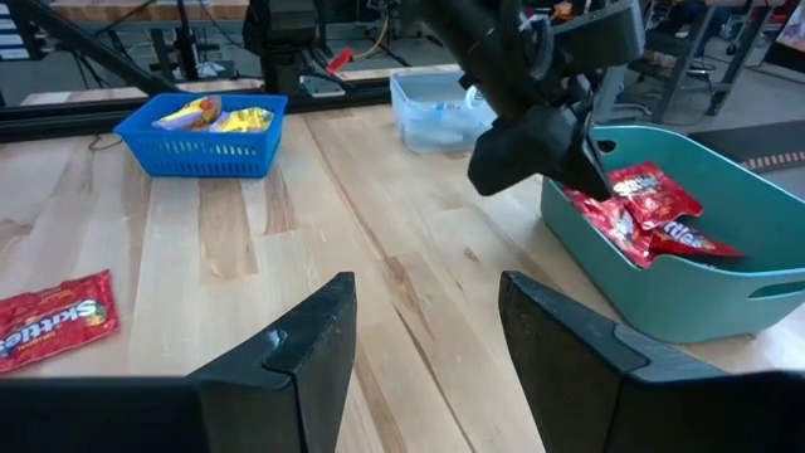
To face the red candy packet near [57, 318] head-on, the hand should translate 23.8cm to the left and 9.7cm down.
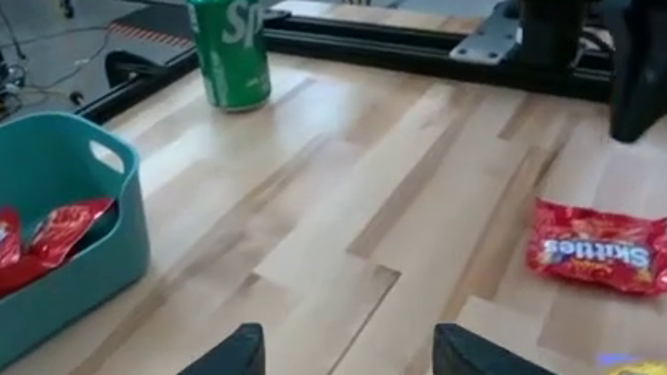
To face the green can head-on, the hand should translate 7.8cm to the left and 9.5cm up.
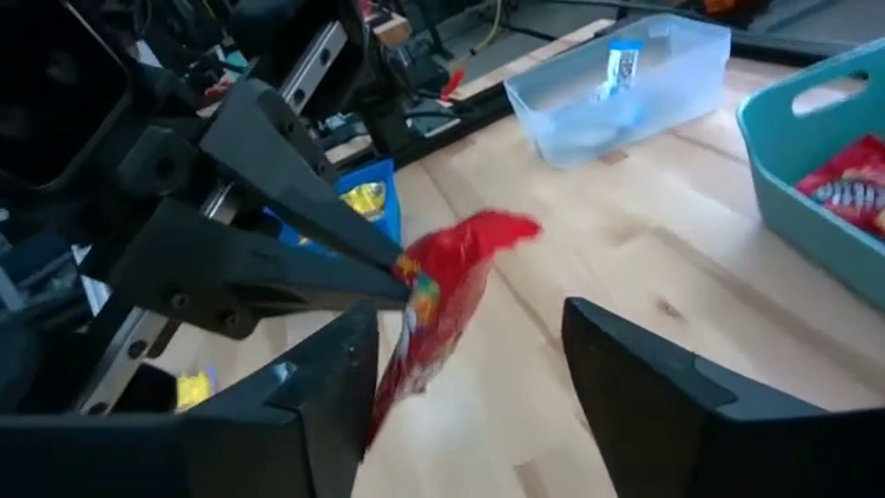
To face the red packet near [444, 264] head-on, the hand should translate 1.0cm to the left and 1.4cm up.
